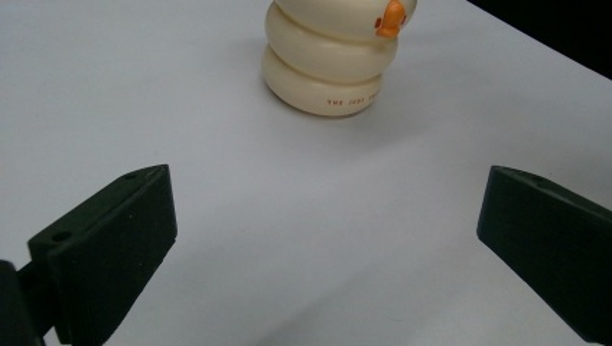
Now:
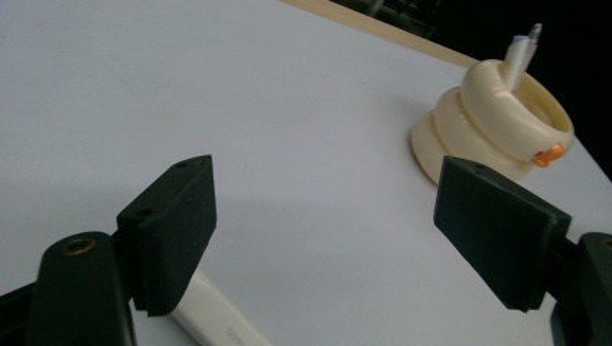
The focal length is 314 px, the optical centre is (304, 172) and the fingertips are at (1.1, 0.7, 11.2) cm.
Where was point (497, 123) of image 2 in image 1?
[328, 14]
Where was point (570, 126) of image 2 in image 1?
out of view
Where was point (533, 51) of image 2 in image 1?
out of view
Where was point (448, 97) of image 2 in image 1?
[271, 18]
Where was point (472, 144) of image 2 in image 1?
[319, 51]
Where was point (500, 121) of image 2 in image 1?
[330, 11]
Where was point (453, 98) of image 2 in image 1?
[278, 15]
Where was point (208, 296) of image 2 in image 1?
out of view
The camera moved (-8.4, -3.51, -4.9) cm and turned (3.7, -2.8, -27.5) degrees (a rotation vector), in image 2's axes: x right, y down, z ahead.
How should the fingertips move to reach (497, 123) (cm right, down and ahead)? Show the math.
In image 1: (328, 14)
Lens distortion: small
Corrected for the turn = (328, 14) rotated by (-3.7, 2.8, 27.5) degrees = (407, 68)
Shift in x = 407 − 497 = -90 px
Pixels from centre = 407 − 304 = 103 px
Depth = (focal length × move right − pixels from centre × move ahead) / shift = (314 × (-8.4) − 103 × (-4.9)) / (-90) = (-2637.6 − (-504.7)) / (-90) = -2132.9 / (-90) = 23.7 cm
Right of the camera ≈ 14.7 cm
Down from the camera ≈ -3.8 cm
From the fingertips = (right, down, depth) − fingertips = (14.7, -3.8, 23.7) − (1.1, 0.7, 11.2) = (13.6, -4.5, 12.5) cm
If I closed now, would that point be between the fingertips? no
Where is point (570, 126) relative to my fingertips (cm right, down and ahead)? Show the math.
In image 1: out of view, so can't triangulate
Estimated depth ≈ 25.4 cm
Right of the camera ≈ 21.9 cm
Down from the camera ≈ -3.8 cm
From the fingertips = (right, down, depth) − fingertips = (21.9, -3.8, 25.4) − (1.1, 0.7, 11.2) = (20.8, -4.5, 14.2) cm
If I closed now, would that point be between the fingertips? no
